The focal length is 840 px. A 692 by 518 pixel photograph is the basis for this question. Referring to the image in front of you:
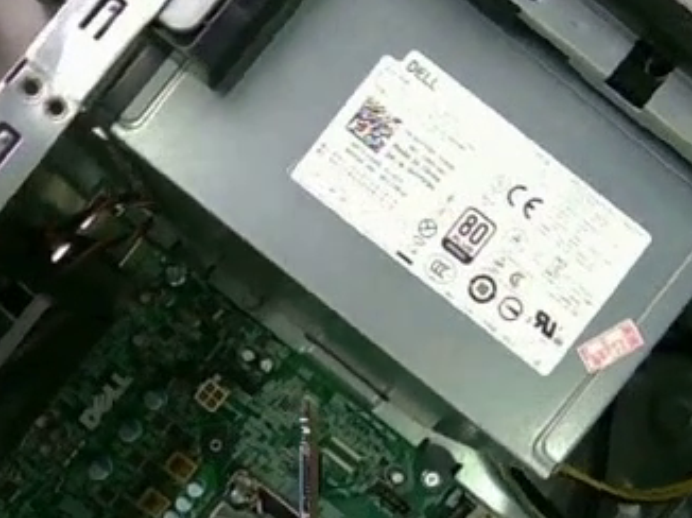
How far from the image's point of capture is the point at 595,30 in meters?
0.203

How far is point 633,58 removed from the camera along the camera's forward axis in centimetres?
20.8

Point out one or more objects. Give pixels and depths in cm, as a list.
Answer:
- grey power supply (474, 240): 20.5 cm

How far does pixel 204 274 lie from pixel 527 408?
174 mm

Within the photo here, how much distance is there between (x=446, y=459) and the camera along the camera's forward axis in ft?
1.141

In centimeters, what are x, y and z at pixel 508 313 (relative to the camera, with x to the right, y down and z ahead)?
(3.8, 1.3, 20.4)

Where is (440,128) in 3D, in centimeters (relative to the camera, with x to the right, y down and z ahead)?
(2.2, -3.0, 20.7)

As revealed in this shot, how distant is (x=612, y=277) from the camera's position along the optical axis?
0.681 ft

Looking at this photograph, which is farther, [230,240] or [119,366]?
[119,366]

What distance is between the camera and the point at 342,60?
207 millimetres

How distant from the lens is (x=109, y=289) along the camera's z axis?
312 millimetres

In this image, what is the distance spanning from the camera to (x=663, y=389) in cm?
36.2

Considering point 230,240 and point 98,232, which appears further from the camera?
point 98,232

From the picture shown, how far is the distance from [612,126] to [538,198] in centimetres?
2.5

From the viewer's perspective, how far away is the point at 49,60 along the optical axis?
0.608 feet

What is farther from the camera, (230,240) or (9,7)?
(9,7)

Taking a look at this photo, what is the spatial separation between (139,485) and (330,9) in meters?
0.205

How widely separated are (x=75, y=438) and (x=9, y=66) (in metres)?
0.157
